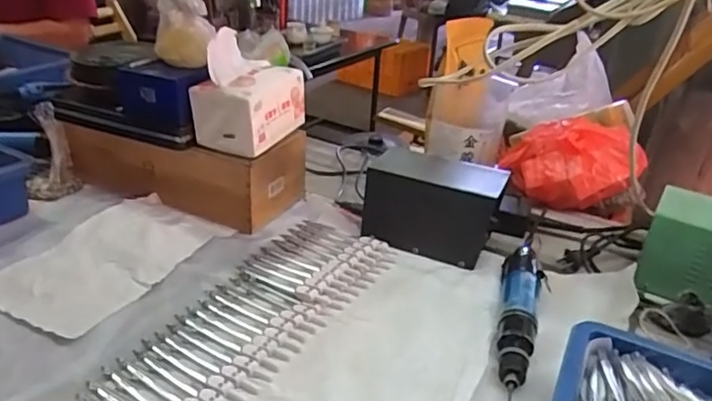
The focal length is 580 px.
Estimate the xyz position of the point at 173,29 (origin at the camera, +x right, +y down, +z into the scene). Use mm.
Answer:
(-229, -215, 732)

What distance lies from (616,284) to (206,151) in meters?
0.512

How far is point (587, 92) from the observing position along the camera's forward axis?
1084 millimetres

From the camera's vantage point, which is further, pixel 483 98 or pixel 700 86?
pixel 700 86

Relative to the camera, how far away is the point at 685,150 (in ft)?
6.347

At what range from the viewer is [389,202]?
0.724 meters

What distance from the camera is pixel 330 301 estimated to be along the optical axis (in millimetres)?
631

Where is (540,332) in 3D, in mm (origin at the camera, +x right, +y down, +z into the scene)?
(191, 136, 601)

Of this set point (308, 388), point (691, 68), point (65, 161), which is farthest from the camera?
point (691, 68)

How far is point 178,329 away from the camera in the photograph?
584 millimetres

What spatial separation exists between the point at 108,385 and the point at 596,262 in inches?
22.95

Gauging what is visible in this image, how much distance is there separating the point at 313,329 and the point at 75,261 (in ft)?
0.959

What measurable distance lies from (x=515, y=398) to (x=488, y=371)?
0.117 ft

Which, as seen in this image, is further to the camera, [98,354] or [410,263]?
[410,263]

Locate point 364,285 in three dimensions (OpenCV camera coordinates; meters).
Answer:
(0.010, 0.098, 0.668)

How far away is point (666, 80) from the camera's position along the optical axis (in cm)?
119.2

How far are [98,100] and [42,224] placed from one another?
6.92 inches

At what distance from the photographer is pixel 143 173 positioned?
0.829 metres

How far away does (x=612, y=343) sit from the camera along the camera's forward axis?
503mm

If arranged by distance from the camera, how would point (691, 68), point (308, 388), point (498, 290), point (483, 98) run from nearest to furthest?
point (308, 388)
point (498, 290)
point (483, 98)
point (691, 68)

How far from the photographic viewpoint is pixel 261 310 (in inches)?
24.01

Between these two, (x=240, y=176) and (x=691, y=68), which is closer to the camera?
(x=240, y=176)

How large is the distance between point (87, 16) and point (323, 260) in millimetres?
1248
